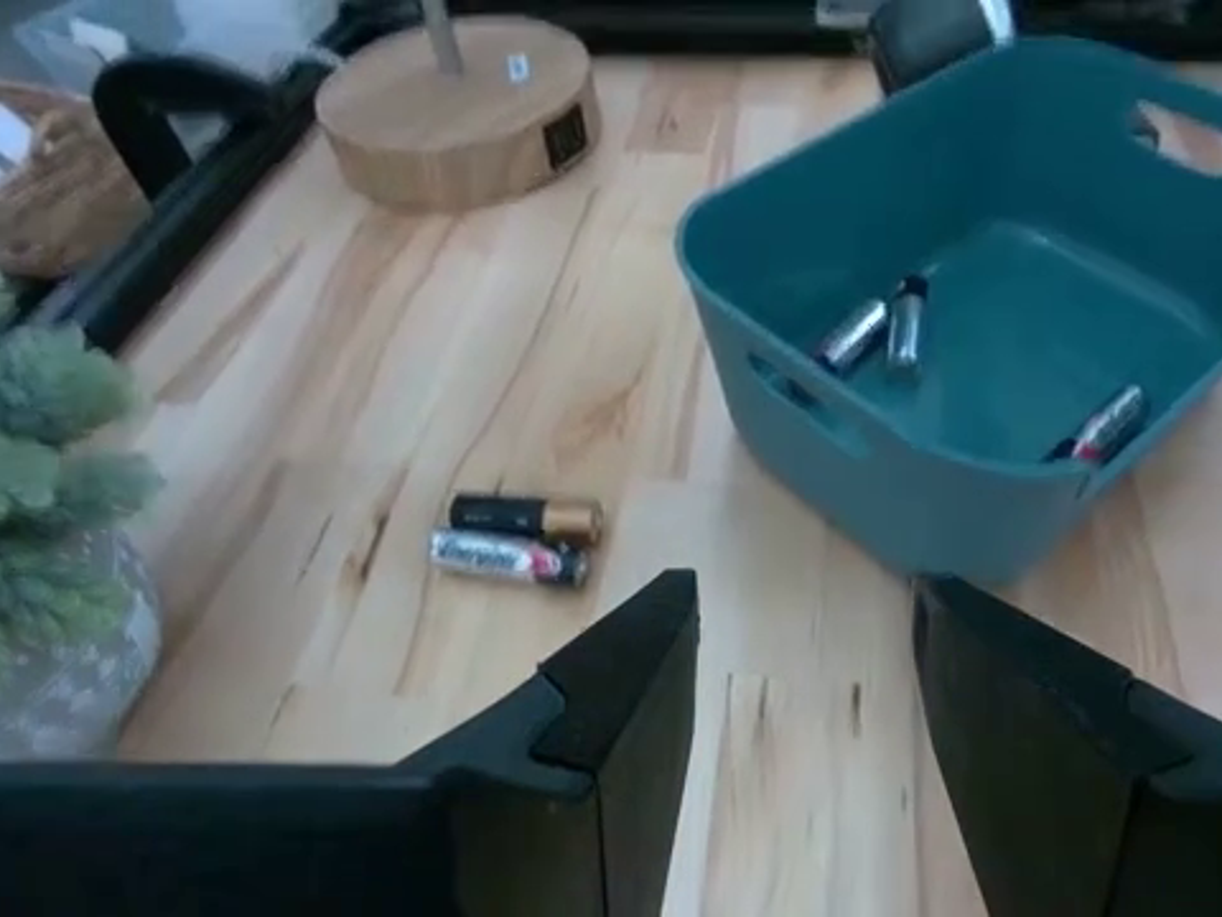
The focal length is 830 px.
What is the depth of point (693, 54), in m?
0.491
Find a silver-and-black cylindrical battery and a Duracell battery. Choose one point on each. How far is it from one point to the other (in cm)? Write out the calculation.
Silver-and-black cylindrical battery: pixel (492, 556), depth ~ 25.7 cm
Duracell battery: pixel (556, 520), depth ~ 26.3 cm
Difference in the image plane ~ 2.1 cm
Depth difference = 26.3 - 25.7 = 0.6 cm
Straight-line distance = sqrt(difference in the image plane**2 + depth difference**2) = sqrt(2.1**2 + 0.6**2) = 2.2 cm
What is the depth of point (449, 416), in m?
0.310
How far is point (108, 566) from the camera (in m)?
0.212
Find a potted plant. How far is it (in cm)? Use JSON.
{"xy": [34, 602], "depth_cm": 17.7}
